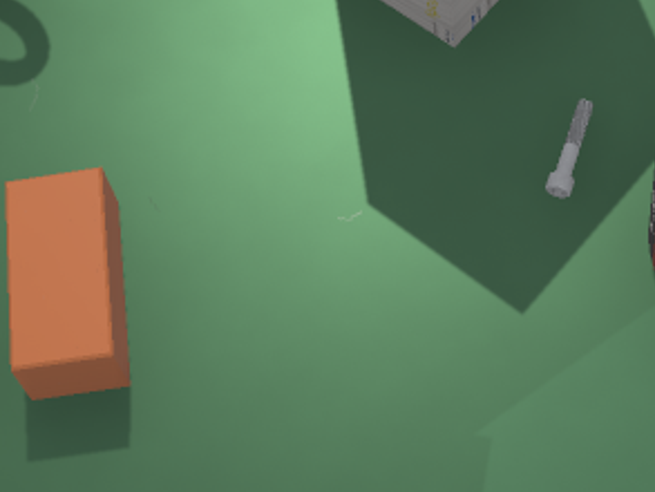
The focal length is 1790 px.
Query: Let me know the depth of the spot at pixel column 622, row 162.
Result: 67.1 cm
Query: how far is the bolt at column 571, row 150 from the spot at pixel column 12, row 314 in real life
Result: 21.3 cm
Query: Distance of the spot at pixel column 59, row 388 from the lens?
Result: 64.7 cm
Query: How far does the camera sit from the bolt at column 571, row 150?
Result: 66.7 cm
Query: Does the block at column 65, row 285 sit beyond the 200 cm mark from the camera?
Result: no
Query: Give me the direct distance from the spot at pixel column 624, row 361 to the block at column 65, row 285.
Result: 19.9 cm
